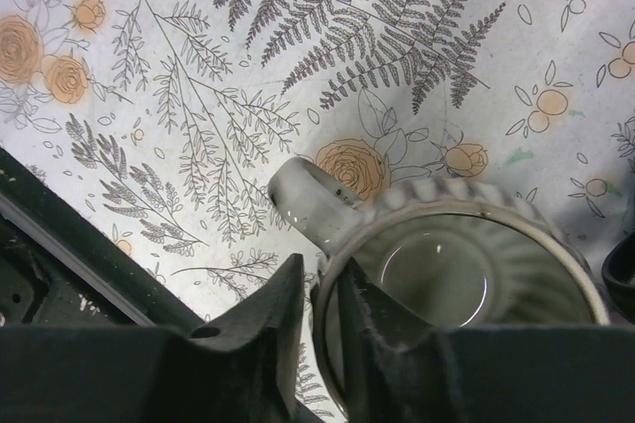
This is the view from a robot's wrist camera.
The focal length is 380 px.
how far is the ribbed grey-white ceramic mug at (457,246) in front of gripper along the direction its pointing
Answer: Still 2.2 cm.
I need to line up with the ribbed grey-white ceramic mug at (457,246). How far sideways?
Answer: It comes to 6.4 cm to the right.
